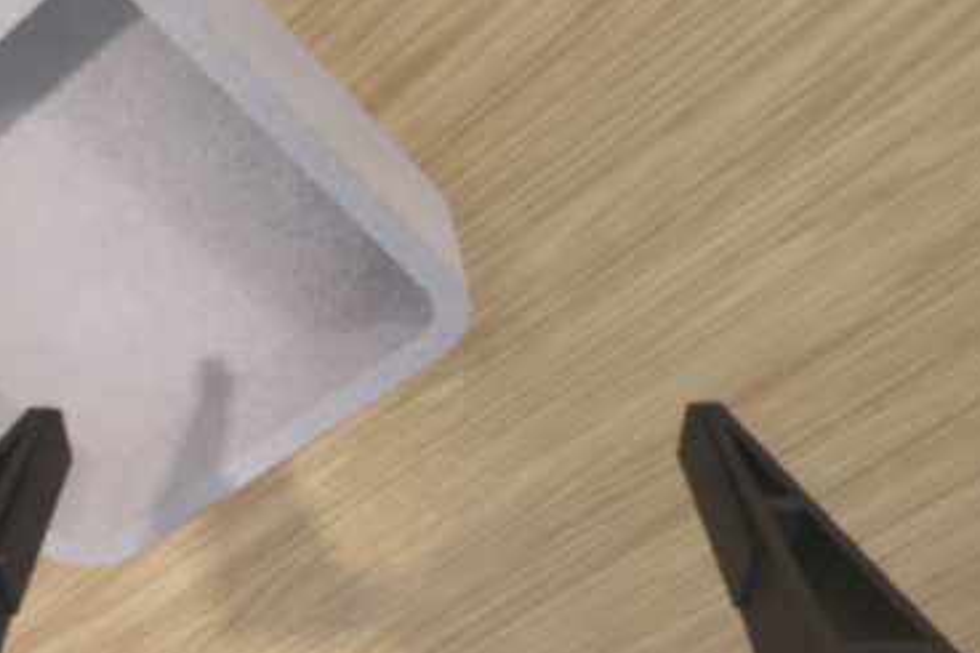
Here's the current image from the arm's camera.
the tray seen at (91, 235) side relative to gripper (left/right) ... left
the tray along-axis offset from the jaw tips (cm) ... 6.2
